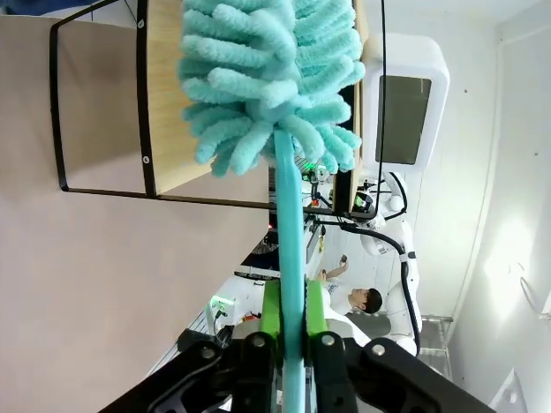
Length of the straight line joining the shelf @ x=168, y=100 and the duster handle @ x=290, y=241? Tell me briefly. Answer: Close to 23.4 cm.
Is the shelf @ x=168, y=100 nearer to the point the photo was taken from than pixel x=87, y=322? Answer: Yes
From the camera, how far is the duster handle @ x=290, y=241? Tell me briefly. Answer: 12.0 cm.
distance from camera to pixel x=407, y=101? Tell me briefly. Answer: It's 24.0 cm away.
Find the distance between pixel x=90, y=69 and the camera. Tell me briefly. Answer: Approximately 35.1 cm.
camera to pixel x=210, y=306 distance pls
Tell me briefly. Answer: The depth is 103.5 cm.
